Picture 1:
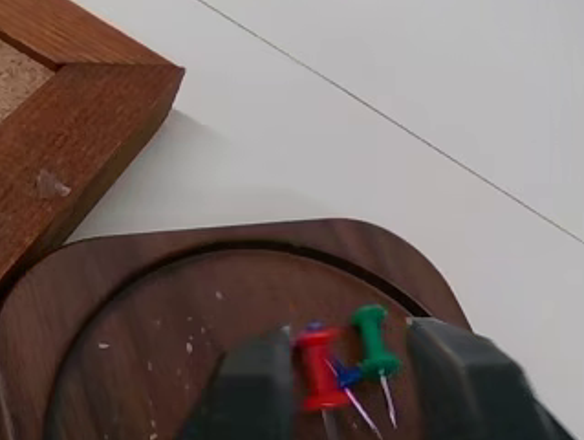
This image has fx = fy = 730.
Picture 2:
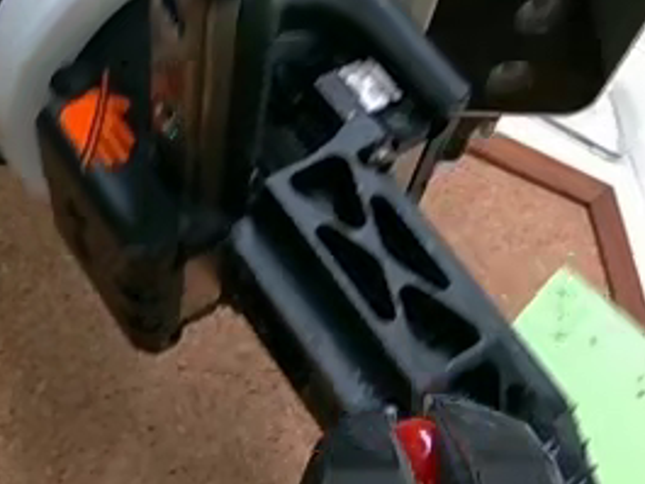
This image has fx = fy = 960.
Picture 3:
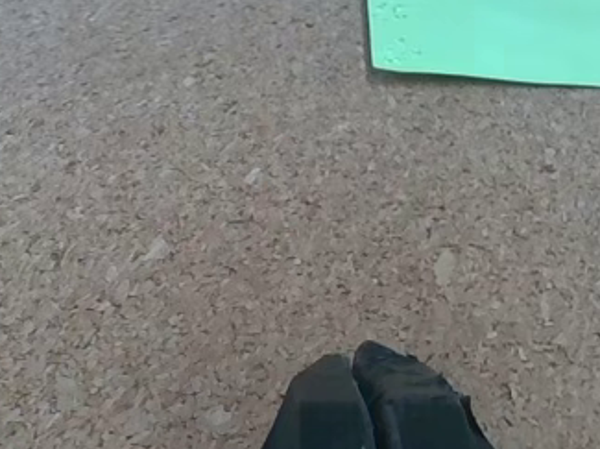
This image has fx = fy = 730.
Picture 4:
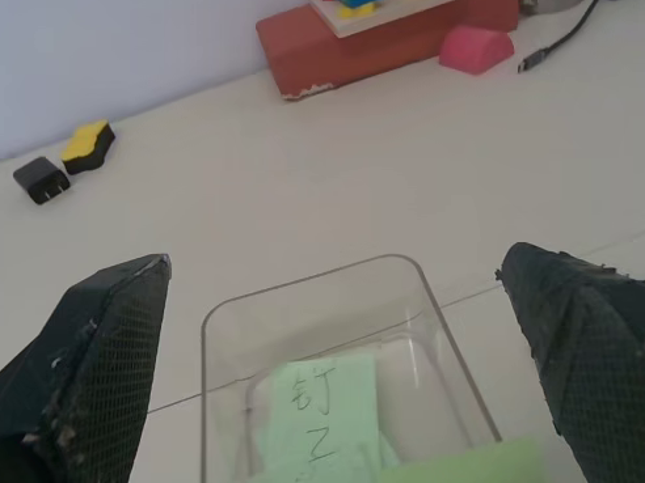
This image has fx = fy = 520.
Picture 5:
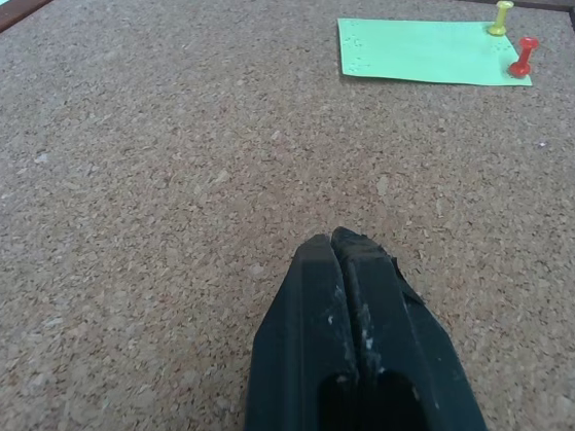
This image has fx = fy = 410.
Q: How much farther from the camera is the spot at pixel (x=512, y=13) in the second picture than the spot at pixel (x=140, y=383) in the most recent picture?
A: 8.5 cm
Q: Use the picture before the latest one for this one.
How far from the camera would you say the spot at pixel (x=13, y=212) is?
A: ~47.4 cm
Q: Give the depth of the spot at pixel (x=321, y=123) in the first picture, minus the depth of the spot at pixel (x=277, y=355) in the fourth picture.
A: -7.9 cm
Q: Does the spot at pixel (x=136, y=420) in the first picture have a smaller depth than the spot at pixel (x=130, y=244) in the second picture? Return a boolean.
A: true
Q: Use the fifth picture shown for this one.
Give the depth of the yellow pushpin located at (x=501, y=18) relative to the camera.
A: ~17.3 cm
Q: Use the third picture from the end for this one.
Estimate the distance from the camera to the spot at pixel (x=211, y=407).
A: ~10.3 cm
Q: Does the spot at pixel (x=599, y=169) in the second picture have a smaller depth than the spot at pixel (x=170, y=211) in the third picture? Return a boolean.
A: false
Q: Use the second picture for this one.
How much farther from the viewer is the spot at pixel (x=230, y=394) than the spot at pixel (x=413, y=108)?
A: ~7.6 cm
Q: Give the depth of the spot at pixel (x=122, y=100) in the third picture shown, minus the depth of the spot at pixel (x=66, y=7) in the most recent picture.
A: -5.1 cm
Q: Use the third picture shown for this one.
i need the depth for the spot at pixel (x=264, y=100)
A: ~15.9 cm
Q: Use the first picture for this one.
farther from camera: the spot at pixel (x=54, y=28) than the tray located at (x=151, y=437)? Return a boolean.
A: true
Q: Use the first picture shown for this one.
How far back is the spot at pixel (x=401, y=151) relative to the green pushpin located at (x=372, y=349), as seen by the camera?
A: ~5.8 cm
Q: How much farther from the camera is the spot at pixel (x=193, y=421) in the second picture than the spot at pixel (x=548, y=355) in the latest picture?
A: 13.0 cm
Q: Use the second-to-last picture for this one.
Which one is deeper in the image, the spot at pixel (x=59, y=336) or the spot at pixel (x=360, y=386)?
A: the spot at pixel (x=360, y=386)
